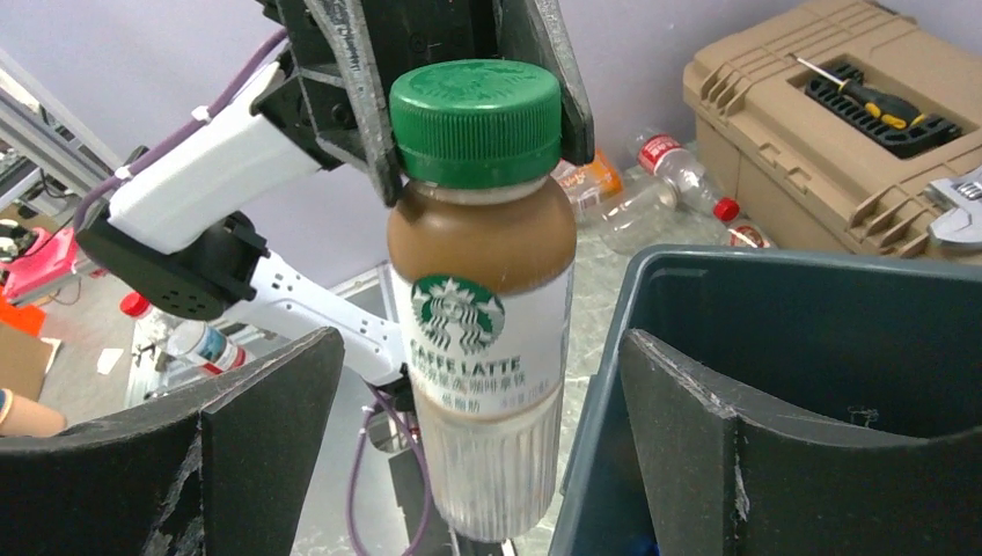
How much space is there between your fingertips and the green-capped bottle at <482, 225>? Reply in plain English.
Answer: Looks like 4.8 centimeters.
